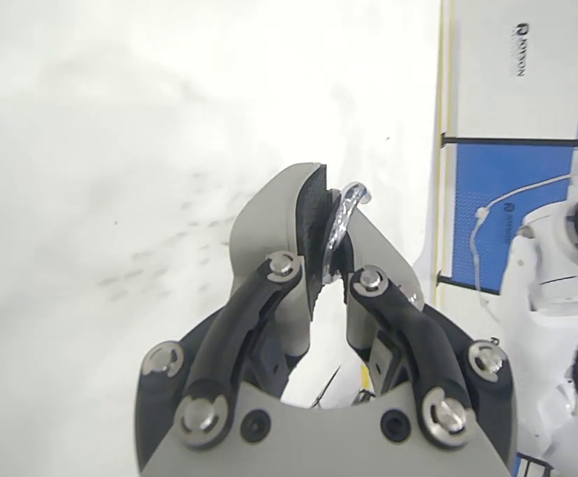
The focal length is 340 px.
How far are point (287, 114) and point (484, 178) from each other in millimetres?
3327

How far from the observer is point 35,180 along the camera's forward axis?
0.474ft

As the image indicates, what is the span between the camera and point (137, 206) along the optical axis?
0.591ft

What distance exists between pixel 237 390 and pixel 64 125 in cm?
13.8

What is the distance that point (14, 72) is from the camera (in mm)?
130

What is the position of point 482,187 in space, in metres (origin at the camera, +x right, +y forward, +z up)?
(1.887, 3.010, 0.480)

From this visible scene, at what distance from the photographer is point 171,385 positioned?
0.253ft

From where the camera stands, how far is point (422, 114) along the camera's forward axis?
51.7cm

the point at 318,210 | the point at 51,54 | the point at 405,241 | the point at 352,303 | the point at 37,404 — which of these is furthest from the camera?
the point at 405,241

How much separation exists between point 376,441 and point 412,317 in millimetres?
29

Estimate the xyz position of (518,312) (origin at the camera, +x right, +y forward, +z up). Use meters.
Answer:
(0.249, 0.340, -0.083)

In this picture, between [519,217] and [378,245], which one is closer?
[378,245]

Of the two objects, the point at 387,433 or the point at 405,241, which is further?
the point at 405,241

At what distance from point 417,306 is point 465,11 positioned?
349.1 cm

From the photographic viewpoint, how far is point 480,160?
2905mm

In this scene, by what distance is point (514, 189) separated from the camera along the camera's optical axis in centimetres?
279.4

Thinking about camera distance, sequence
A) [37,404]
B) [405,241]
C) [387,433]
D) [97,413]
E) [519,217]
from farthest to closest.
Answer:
[519,217] > [405,241] > [97,413] > [37,404] > [387,433]

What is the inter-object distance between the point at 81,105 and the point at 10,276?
7.7cm

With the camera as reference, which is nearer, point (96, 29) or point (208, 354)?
point (208, 354)

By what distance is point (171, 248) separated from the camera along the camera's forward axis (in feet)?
0.661

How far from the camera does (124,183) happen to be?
0.172 metres

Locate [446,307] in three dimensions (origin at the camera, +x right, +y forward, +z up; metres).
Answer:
(1.888, 3.897, -0.838)

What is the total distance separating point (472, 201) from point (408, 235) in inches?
120.07
